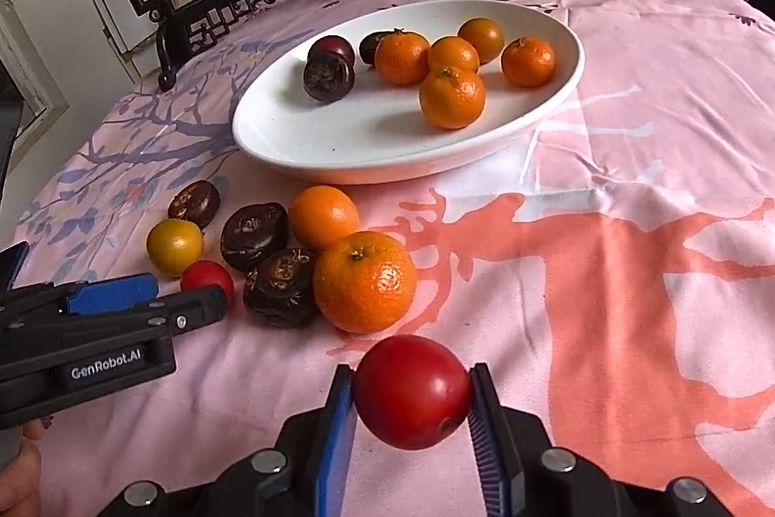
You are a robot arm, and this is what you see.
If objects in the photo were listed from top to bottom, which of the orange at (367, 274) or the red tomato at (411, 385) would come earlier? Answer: the orange
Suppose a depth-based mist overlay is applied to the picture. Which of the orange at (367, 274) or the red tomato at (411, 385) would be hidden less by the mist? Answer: the red tomato
